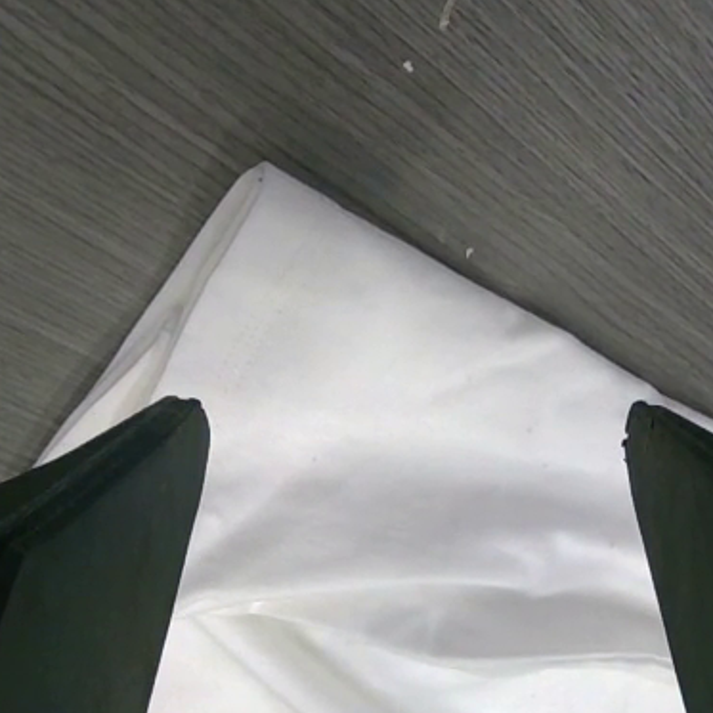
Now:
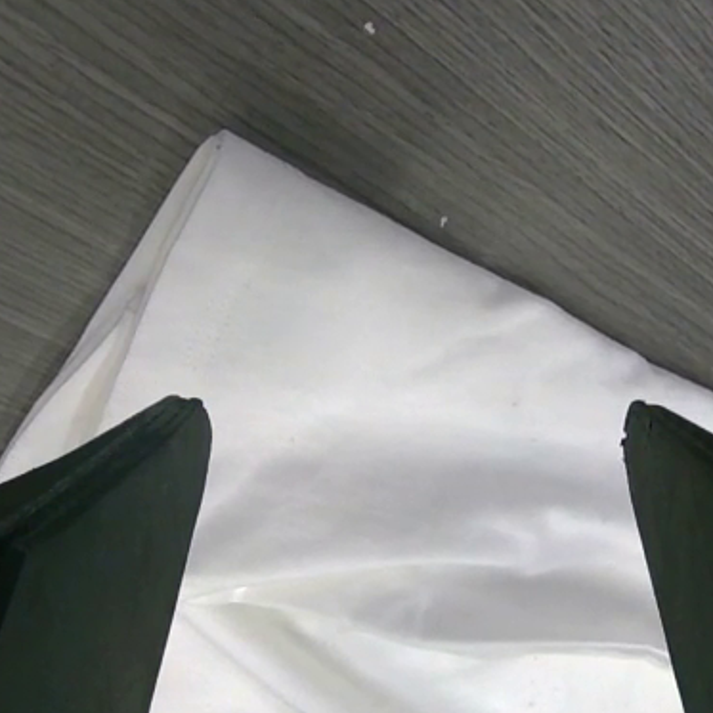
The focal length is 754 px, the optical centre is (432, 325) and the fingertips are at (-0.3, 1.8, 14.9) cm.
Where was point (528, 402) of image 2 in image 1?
[543, 429]
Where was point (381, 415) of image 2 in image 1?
[401, 438]
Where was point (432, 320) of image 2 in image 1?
[456, 348]
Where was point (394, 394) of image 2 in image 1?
[415, 418]
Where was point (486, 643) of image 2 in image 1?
[492, 659]
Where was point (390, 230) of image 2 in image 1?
[420, 261]
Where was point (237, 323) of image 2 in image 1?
[269, 347]
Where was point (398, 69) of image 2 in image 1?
[434, 107]
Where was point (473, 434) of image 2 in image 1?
[488, 459]
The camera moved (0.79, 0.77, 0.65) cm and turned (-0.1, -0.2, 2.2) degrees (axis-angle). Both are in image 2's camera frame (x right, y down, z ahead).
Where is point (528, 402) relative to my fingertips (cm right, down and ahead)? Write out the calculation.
Match in image 1: (543, 429)
Lens distortion: small
Without the rotation = (543, 429) rotated by (0.1, 0.2, -2.2) degrees = (550, 423)
Shift in x = 550 - 528 = 22 px
Pixels from centre = 550 - 432 = 118 px
Depth = (focal length * move right - pixels from centre * move ahead) / shift = (754 * 0.79 - 118 * 0.65) / 22 = (595.66 - 76.7) / 22 = 518.96 / 22 = 23.6 cm
Right of the camera = (x - centre x) * depth / focal length = (528 - 432) * 23.6 / 754 = 3.0 cm
Down from the camera = (y - centre y) * depth / focal length = (402 - 325) * 23.6 / 754 = 2.4 cm
From the fingertips = (right, down, depth) - fingertips = (3.0, 2.4, 23.6) - (-0.3, 1.8, 14.9) = (3.3, 0.6, 8.7) cm
Between the fingers? no
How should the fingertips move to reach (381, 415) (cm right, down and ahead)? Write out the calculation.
Match in image 1: (401, 438)
Lens distortion: small
Without the rotation = (401, 438) rotated by (0.1, 0.2, -2.2) degrees = (408, 438)
Shift in x = 408 - 381 = 27 px
Pixels from centre = 408 - 432 = -24 px
Depth = (focal length * move right - pixels from centre * move ahead) / shift = (754 * 0.79 - (-24) * 0.65) / 27 = (595.66 - (-15.6)) / 27 = 611.26 / 27 = 22.6 cm
Right of the camera = (x - centre x) * depth / focal length = (381 - 432) * 22.6 / 754 = -1.5 cm
Down from the camera = (y - centre y) * depth / focal length = (415 - 325) * 22.6 / 754 = 2.7 cm
From the fingertips = (right, down, depth) - fingertips = (-1.5, 2.7, 22.6) - (-0.3, 1.8, 14.9) = (-1.2, 0.9, 7.7) cm
Between the fingers? no
